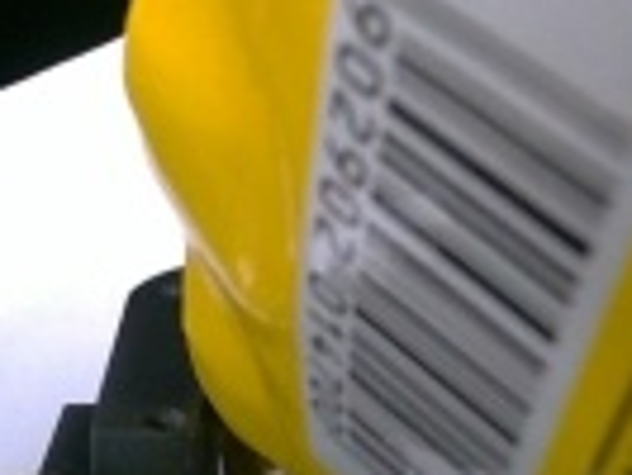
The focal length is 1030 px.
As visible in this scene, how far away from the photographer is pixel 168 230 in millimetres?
338

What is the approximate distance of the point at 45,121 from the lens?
1.321 ft

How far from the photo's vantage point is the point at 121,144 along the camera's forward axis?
37.9 centimetres

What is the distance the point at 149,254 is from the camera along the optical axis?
331 mm

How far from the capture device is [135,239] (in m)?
0.34

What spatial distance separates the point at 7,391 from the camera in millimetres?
299

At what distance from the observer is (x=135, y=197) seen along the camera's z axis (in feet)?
1.16
